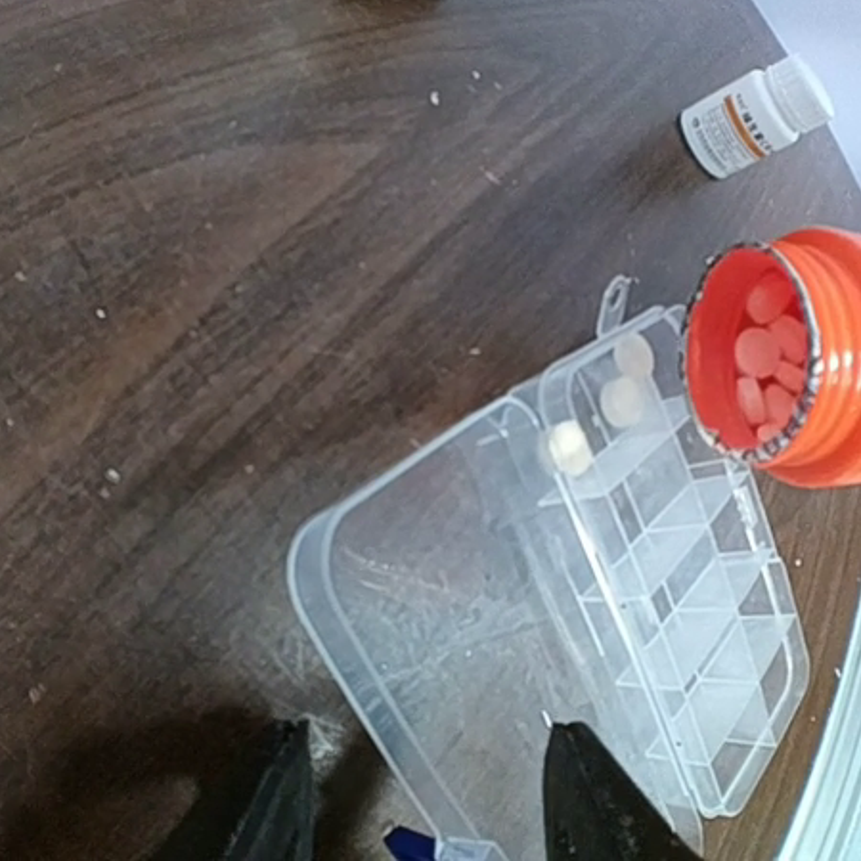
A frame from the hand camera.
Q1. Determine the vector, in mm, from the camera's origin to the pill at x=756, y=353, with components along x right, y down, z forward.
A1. (59, -12, 103)

